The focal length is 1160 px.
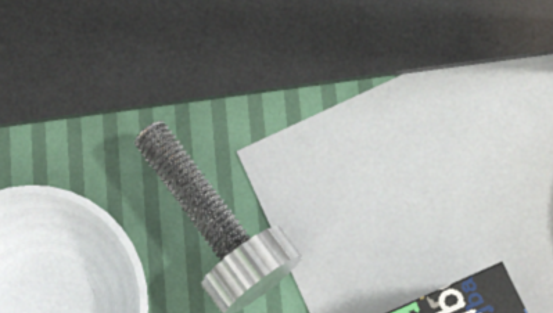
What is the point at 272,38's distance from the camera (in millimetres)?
486

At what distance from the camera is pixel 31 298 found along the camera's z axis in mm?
476

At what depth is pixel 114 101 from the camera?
0.49 metres

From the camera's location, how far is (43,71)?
493 mm

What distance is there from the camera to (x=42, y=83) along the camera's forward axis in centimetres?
49.2
